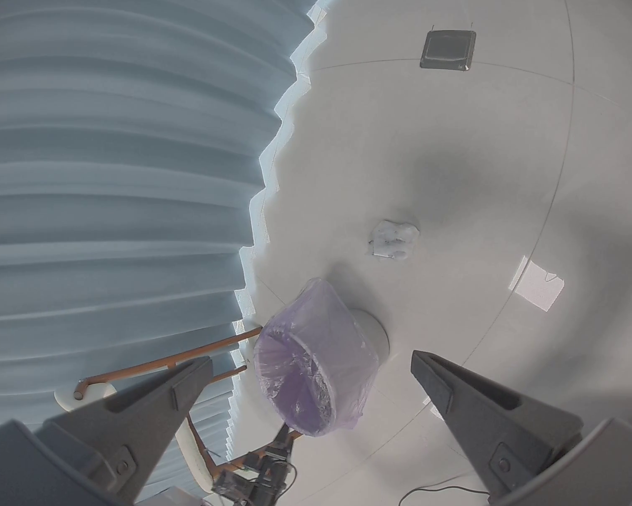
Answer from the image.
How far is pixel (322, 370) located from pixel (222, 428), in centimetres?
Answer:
Approx. 166.5 centimetres
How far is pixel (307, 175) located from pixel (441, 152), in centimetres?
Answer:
Approx. 37.8 centimetres
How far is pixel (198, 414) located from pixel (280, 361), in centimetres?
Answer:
Approx. 116.6 centimetres
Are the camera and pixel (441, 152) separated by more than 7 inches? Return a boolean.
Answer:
True
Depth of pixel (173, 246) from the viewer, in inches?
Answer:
Approx. 23.4 inches
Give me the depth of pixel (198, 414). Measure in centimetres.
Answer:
Approx. 102.9 centimetres
